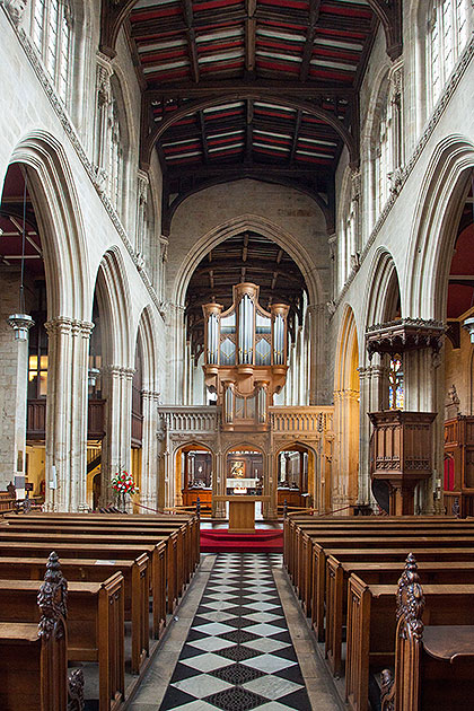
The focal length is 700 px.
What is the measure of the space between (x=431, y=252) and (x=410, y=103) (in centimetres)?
271

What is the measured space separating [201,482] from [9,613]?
1221 inches

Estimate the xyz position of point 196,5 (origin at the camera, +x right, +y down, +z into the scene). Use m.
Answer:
(-0.82, -7.21, 14.50)

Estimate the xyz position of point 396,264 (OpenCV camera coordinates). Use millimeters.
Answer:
(2927, -1665, 12922)

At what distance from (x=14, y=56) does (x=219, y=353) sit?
51.9ft

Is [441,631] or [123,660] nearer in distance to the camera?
[441,631]

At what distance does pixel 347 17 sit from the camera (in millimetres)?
14977

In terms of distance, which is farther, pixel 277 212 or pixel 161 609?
pixel 277 212

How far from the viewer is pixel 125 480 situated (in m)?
14.8

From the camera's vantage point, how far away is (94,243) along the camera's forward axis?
41.8 feet

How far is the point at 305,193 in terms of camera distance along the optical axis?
23297 mm

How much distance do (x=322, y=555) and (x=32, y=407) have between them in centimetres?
1453

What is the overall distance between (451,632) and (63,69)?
36.1ft

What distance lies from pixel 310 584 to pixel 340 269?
15499 mm

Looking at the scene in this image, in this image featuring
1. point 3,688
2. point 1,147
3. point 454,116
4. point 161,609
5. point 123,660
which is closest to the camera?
point 3,688

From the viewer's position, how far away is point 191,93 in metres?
17.9

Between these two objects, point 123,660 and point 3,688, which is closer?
point 3,688

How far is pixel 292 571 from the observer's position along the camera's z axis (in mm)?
8734

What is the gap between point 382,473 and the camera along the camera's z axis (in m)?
11.4

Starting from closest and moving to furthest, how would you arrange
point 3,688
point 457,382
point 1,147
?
point 3,688 < point 1,147 < point 457,382

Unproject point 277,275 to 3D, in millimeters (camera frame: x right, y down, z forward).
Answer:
(1763, -3500, 31016)

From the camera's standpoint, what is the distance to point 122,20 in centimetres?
1327

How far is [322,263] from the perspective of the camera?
2317 centimetres
